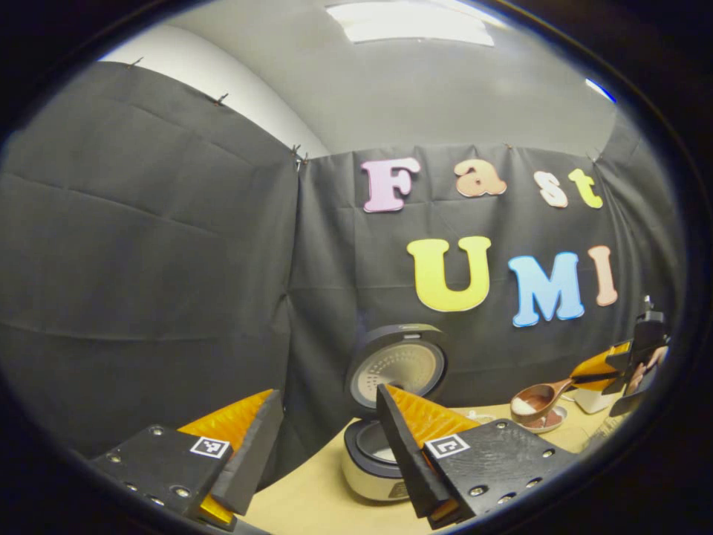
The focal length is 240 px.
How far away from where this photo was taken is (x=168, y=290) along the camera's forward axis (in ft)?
1.72

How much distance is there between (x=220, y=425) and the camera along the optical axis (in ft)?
0.27

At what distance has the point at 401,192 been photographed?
99.7 cm

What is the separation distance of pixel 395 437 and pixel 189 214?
82.7 cm

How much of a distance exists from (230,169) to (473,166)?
1084 mm

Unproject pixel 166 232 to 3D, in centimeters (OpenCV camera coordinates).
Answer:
(-56.3, -12.4, 53.4)

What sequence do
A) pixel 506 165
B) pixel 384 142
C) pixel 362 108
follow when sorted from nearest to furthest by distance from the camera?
pixel 506 165
pixel 362 108
pixel 384 142

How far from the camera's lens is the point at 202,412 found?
1.645ft

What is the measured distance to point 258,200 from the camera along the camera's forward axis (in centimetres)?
92.1

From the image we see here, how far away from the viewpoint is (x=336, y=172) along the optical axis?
1.11m

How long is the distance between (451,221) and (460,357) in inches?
22.93

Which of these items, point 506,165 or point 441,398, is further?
point 506,165

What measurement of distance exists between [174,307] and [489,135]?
9.942 feet

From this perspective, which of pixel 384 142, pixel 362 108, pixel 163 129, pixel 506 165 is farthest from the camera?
pixel 384 142

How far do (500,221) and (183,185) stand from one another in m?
1.19

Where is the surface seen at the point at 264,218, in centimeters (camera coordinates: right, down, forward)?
(-38.9, -24.3, 93.9)

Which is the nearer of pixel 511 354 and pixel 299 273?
pixel 511 354

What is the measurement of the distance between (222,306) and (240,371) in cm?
27.7

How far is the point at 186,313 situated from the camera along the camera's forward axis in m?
0.56

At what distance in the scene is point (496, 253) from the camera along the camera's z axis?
794 mm

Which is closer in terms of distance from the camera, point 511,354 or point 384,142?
point 511,354

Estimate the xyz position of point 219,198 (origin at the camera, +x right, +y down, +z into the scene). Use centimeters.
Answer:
(-49.9, -29.6, 73.4)

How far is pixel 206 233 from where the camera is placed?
676 mm
